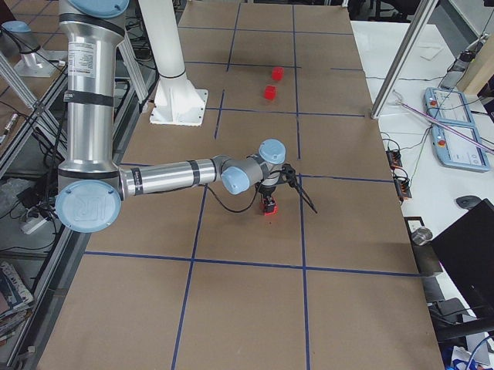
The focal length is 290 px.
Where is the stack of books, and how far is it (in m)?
(21, 303), 1.544 m
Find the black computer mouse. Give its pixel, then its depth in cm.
(468, 202), 125.8 cm
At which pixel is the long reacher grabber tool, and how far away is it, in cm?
(417, 111), 161.7 cm
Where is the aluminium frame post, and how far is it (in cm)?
(423, 11), 102.0 cm
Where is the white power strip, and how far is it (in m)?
(33, 220), 1.876 m
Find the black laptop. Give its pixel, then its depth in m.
(465, 249), 0.857 m
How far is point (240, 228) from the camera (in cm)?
109.2
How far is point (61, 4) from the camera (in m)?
0.524
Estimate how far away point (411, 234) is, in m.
1.088
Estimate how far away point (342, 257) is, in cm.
103.2
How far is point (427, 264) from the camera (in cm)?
104.8
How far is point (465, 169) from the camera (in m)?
1.390
